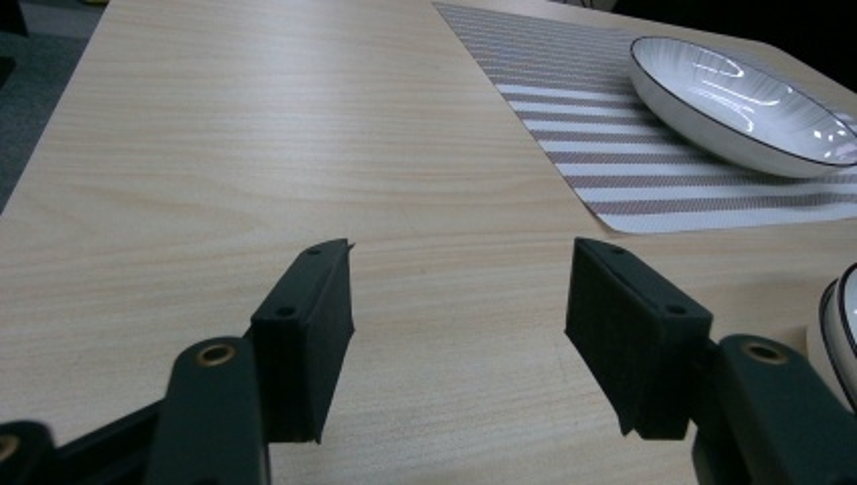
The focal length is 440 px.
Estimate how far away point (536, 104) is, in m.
0.31
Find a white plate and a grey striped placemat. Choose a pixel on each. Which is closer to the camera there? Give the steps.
White plate: pixel (736, 110), depth: about 39.2 cm
Grey striped placemat: pixel (647, 180), depth: about 27.5 cm
Comparison: 27.5 < 39.2
Answer: grey striped placemat
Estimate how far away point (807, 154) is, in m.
0.34
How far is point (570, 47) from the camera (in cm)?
41.6
